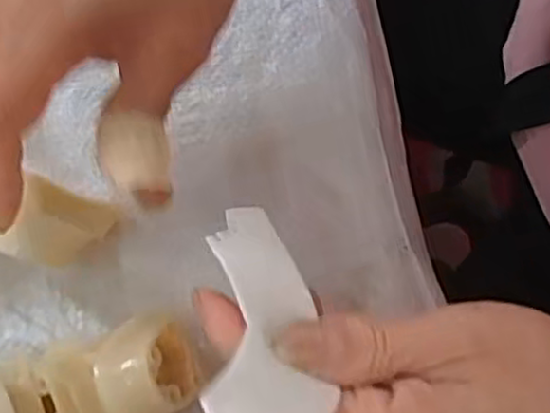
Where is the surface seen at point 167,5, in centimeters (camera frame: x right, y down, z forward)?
(-3.1, -6.0, 21.7)

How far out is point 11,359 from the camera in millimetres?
315

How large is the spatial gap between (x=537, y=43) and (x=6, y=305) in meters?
0.308

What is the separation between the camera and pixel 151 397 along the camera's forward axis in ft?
0.886

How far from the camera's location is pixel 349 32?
326mm

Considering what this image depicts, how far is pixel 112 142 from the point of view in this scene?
0.751 feet

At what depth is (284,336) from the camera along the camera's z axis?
0.669 ft

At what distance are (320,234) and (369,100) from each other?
65 millimetres

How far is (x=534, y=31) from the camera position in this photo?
0.407m

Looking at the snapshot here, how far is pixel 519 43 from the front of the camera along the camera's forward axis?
41.6 cm

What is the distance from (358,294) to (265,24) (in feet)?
0.429

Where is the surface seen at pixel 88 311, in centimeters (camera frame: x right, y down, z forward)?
(-7.7, 4.4, 31.7)

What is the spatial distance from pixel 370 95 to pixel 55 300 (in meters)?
0.162

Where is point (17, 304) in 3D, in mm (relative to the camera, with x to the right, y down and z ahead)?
(-107, 40, 321)

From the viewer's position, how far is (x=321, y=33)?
0.327 metres

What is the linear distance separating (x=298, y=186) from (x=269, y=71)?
2.16 inches

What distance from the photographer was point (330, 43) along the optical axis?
1.069ft

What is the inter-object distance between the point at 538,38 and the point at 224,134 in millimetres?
204
